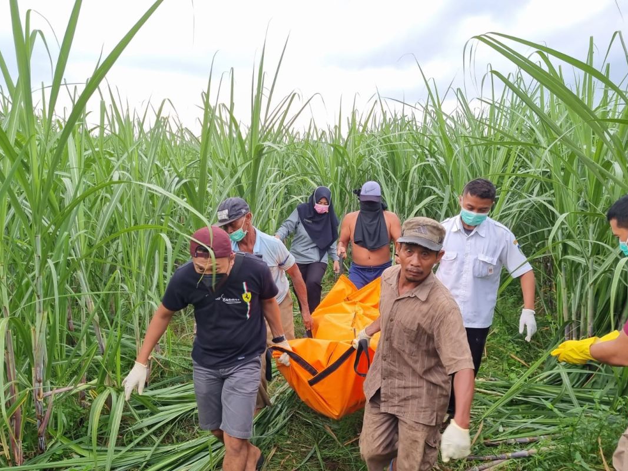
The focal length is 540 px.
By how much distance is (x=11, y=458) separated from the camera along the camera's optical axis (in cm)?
232

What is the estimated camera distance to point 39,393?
2.27 meters

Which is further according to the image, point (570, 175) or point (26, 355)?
point (570, 175)

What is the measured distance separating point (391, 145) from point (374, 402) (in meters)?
3.71

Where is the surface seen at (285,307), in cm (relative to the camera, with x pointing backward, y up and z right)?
(-378, -50, -20)

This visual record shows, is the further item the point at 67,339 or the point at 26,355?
the point at 67,339

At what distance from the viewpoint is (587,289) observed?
3031 mm

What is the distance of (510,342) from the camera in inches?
161

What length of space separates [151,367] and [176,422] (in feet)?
1.91

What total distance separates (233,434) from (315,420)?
0.77 meters

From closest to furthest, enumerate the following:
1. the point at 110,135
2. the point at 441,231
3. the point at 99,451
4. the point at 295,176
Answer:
1. the point at 441,231
2. the point at 99,451
3. the point at 110,135
4. the point at 295,176

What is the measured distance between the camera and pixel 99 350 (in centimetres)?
309

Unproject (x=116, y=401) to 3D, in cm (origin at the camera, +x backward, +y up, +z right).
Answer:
(-250, -78, -92)

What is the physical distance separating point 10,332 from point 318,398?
1.40 meters

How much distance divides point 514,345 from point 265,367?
1937mm

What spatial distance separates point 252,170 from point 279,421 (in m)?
1.45

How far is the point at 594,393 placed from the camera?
287cm

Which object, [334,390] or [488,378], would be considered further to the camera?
[488,378]

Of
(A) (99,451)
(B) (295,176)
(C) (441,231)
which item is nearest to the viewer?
(C) (441,231)

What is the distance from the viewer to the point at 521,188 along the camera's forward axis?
4184mm

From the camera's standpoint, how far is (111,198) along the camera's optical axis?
2541 mm

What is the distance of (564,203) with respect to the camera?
3051 millimetres

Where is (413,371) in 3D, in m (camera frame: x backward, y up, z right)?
(-2.19, -0.55, 0.41)
